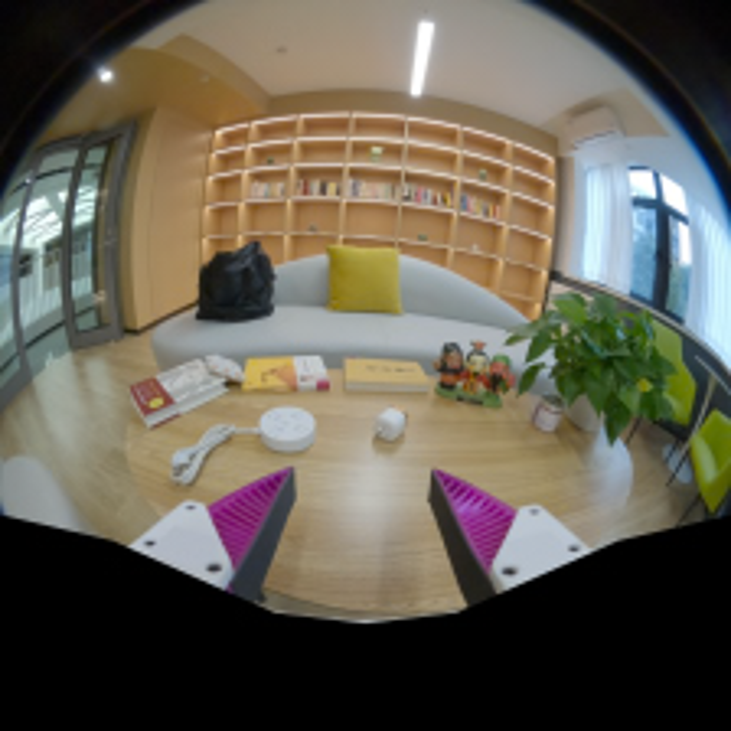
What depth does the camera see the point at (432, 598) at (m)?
Close to 0.232 m.
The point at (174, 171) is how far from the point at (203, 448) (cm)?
My estimate is 280.5 cm.
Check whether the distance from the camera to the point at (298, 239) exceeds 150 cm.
Yes.
